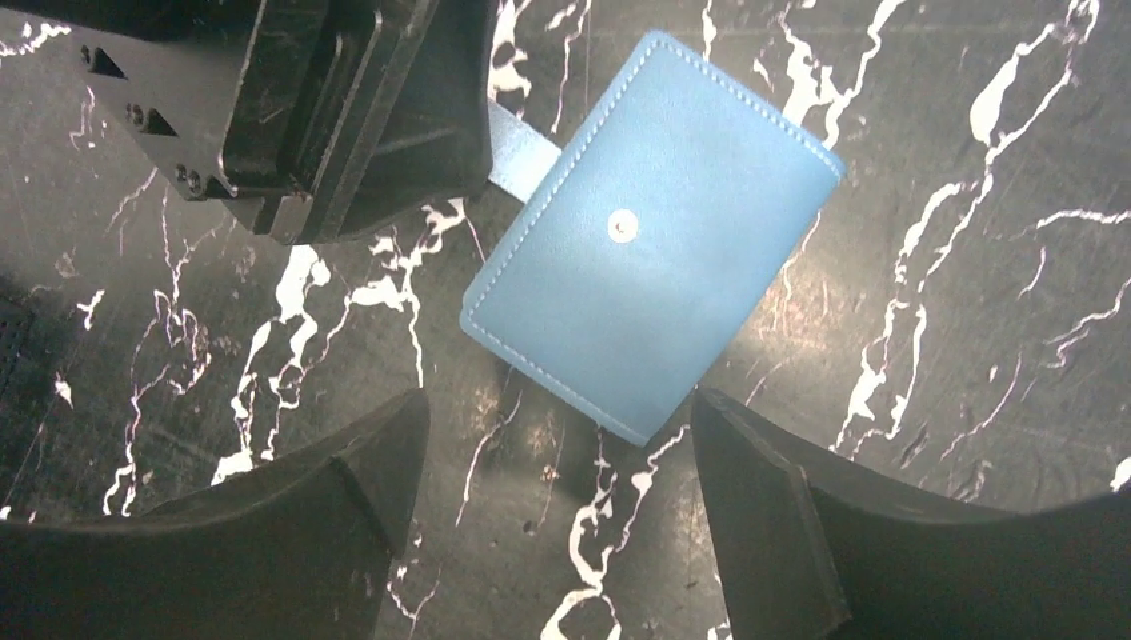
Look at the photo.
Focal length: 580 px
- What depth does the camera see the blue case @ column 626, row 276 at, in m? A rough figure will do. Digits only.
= 0.17
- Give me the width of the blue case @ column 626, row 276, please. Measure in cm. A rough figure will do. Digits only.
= 7
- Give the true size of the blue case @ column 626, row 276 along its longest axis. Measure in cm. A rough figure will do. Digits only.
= 10
